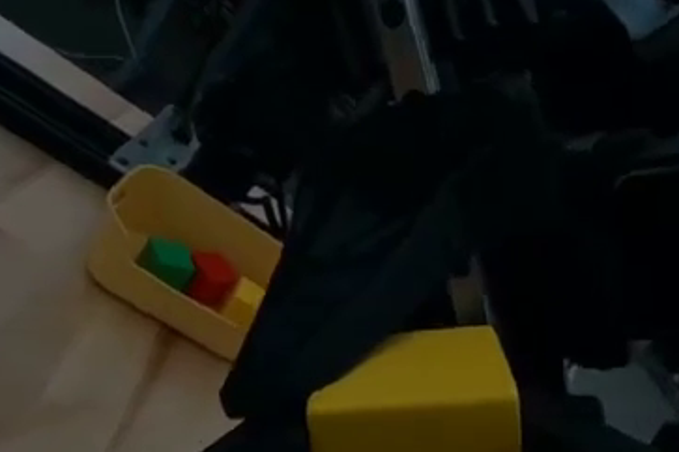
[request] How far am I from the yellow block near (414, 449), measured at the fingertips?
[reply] About 2.5cm from the yellow block near (414, 449).
